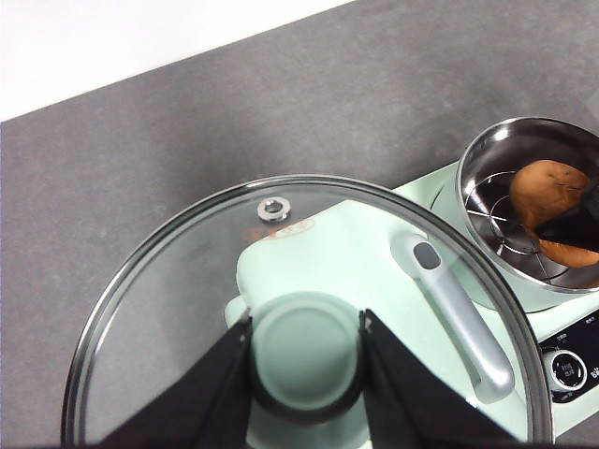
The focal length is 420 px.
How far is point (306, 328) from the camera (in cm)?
10.5
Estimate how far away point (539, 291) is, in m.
0.327
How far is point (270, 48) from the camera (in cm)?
58.9
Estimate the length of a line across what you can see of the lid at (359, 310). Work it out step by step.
Physical span ≈ 15.0 cm
Edges: (91, 314), (520, 309)
Span in the image = √((520 - 91)² + (314 - 309)²) = 429 px
